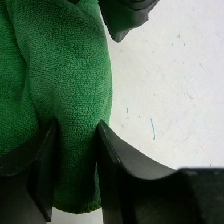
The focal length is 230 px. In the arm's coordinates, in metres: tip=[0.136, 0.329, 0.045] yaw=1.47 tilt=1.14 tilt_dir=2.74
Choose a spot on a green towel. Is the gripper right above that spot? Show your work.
Green towel: pixel (6, 72)
Where the gripper would land: (76, 125)
Error right in the picture ≈ -0.041 m
Error up in the picture ≈ 0.036 m
Picture right, in the arm's axes = (cos(yaw), sin(yaw)) = (cos(1.47), sin(1.47)) = (0.101, 0.995)
Picture up, in the arm's axes = (-sin(yaw), cos(yaw)) = (-0.995, 0.101)
Move = error right × picture right + error up × picture up = -0.041 × (0.101, 0.995) + 0.036 × (-0.995, 0.101) = (-0.040, -0.037) m
Goal = tip + move = (0.136, 0.329) + (-0.040, -0.037) = (0.096, 0.292) m
Distance to move = √((-0.040)² + (-0.037)²) = 0.054 m
Lined up (within 0.02 m)? 0.054 ≥ 0.02, so no
